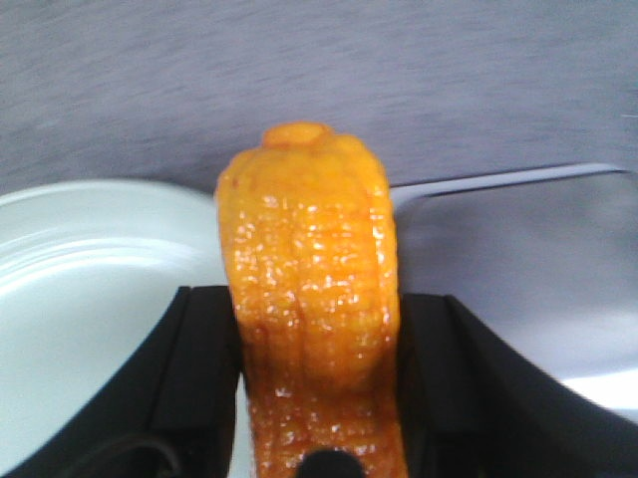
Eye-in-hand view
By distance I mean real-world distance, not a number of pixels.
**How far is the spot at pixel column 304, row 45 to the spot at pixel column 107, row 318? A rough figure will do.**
16 cm.

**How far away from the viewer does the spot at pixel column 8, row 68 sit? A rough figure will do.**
21 cm.

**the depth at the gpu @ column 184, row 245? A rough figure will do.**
No gpu in this image.

